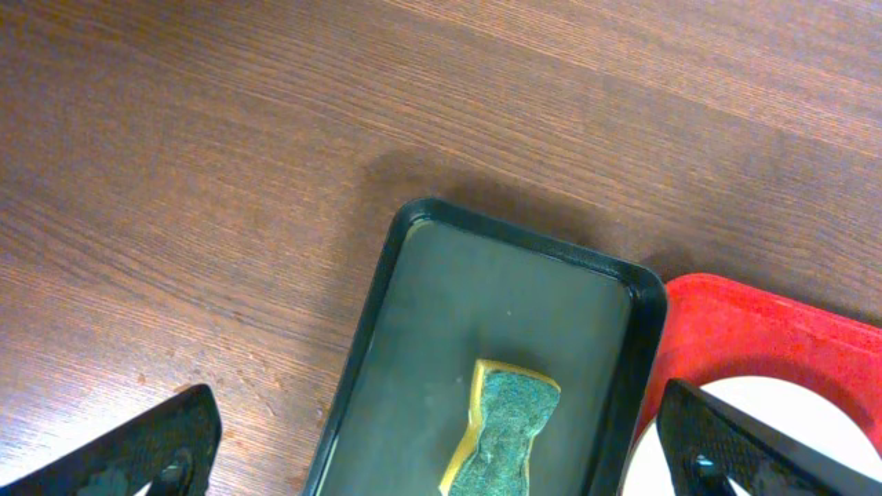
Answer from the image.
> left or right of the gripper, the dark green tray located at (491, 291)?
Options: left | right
right
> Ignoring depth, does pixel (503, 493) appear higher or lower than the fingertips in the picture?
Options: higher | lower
lower
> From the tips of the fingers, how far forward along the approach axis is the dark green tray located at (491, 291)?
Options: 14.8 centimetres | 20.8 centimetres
20.8 centimetres
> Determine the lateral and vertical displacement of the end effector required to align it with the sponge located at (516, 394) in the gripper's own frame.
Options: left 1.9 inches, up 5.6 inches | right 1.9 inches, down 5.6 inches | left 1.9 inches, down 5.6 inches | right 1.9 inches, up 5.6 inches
right 1.9 inches, down 5.6 inches
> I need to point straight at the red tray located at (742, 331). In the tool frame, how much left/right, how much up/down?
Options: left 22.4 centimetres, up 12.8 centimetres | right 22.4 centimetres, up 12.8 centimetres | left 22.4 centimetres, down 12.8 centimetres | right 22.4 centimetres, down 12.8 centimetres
right 22.4 centimetres, down 12.8 centimetres
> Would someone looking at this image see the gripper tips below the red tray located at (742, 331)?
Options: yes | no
yes
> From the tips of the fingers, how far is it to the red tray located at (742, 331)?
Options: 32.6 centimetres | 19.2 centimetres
32.6 centimetres
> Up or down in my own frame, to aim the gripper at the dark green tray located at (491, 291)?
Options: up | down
down
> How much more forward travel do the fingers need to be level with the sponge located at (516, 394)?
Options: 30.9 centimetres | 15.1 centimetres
15.1 centimetres
